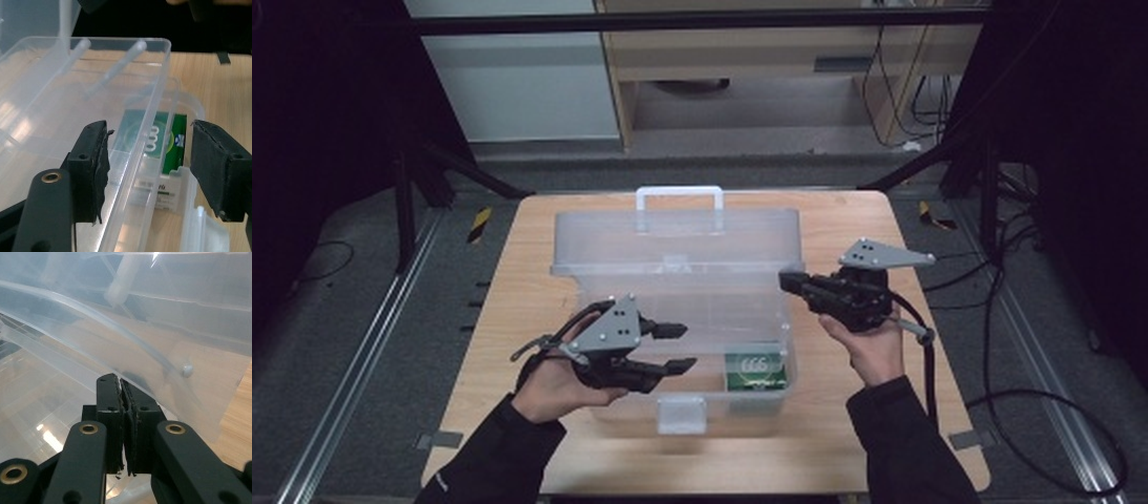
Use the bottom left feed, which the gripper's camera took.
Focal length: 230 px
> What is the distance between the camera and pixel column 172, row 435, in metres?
0.072 m.
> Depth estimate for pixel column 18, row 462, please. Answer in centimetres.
5.9 cm.
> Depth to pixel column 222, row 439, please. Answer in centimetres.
33.1 cm.
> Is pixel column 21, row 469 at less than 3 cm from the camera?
No.
